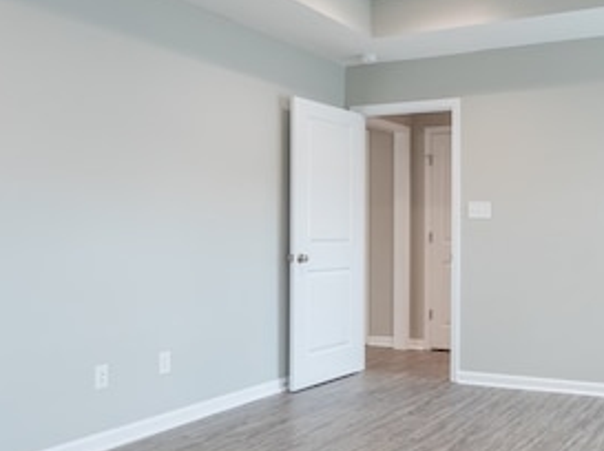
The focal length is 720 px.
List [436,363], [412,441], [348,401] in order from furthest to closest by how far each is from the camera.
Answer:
[436,363] → [348,401] → [412,441]

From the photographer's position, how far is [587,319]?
477 centimetres

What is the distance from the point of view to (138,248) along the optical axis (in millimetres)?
4255

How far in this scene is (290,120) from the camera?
17.2ft

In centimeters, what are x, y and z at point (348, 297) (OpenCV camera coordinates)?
(39, 57, 567)

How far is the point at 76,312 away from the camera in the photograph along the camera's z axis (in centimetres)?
393

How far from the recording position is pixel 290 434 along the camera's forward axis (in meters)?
4.16

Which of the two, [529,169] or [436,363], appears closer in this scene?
[529,169]

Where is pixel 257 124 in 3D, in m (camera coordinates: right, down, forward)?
(-0.26, -0.68, 5.07)

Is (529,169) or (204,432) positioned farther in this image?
(529,169)

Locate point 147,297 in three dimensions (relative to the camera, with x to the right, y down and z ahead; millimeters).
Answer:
(-832, 409, 4299)

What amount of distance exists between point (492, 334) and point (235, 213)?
205cm

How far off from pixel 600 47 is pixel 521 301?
1896 mm

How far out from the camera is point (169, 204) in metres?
4.44

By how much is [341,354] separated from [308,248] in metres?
0.94

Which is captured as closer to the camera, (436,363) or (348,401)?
(348,401)

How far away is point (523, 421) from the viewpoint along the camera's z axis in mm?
4204

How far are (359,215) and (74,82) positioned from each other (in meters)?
2.51

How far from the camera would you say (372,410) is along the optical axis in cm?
460

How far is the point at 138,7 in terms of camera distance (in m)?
4.26

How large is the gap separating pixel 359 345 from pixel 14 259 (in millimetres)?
2910

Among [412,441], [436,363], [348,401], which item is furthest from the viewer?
[436,363]

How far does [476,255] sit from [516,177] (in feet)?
2.14
